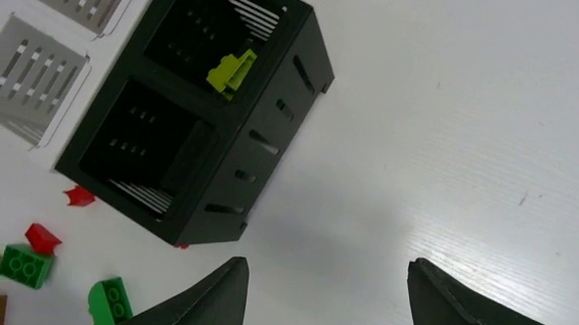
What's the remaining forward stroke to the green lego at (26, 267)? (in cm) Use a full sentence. The approach depth from the fingertips to the green lego at (26, 267) is about 13.8 cm.
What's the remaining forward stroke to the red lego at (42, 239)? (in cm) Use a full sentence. The approach depth from the fingertips to the red lego at (42, 239) is about 16.2 cm.
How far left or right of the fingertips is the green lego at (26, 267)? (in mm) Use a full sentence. Laterally, the green lego at (26, 267) lies away from the gripper tips by 307 mm left.
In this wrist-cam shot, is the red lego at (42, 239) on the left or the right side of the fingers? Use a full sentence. With respect to the fingers, the red lego at (42, 239) is located on the left.
